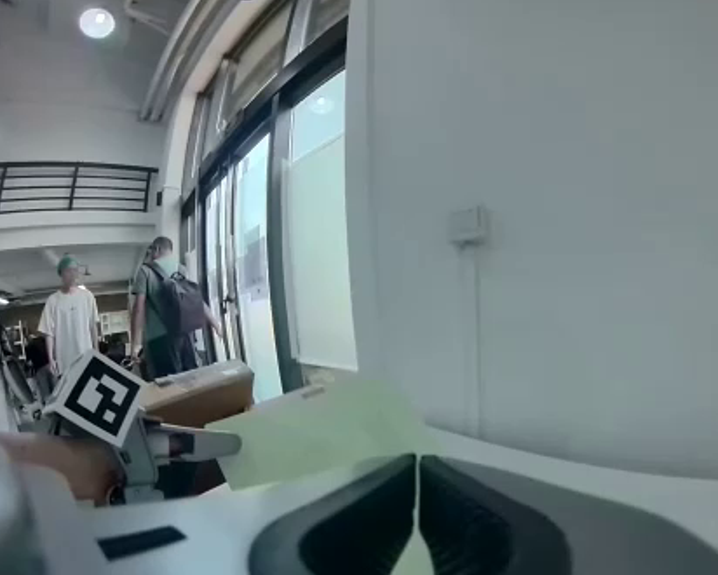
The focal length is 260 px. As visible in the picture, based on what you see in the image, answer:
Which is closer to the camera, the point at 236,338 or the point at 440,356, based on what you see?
the point at 440,356

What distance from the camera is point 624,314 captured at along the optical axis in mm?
317

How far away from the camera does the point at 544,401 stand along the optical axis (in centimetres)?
41.8

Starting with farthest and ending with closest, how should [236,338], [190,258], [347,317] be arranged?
[190,258]
[236,338]
[347,317]

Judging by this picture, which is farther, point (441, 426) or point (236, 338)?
point (236, 338)

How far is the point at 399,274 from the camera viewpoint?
69.5cm

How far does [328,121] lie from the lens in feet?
4.706

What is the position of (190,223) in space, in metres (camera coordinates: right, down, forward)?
(-2.237, -0.867, 3.372)

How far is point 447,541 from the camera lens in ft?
0.221

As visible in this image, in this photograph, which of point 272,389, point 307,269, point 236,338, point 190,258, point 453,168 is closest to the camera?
point 453,168

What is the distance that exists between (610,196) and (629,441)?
0.496 meters

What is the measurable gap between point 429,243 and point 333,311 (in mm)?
825

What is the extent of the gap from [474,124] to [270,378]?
6.325ft

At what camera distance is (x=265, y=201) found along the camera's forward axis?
1829 millimetres

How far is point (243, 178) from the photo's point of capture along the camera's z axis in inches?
85.45

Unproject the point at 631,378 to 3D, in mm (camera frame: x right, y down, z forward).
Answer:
(496, 157, 295)

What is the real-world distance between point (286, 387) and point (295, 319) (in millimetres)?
441

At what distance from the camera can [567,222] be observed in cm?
40.2

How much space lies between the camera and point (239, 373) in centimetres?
80.6

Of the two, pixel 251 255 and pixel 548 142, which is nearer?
pixel 548 142

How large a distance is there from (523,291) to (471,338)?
162 mm

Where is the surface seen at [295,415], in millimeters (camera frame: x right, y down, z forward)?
(-94, 172, 340)

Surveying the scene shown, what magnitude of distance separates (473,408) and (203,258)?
315.1cm
